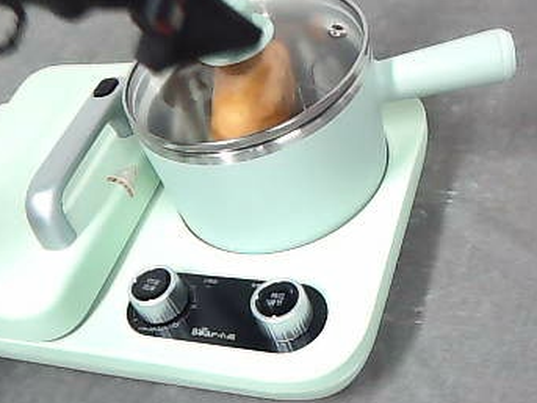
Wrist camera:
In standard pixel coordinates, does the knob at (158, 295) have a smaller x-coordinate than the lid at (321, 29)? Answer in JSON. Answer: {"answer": "yes"}
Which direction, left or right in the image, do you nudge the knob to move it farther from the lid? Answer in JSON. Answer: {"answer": "left"}
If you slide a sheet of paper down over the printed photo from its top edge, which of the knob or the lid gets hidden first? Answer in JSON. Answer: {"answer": "the lid"}
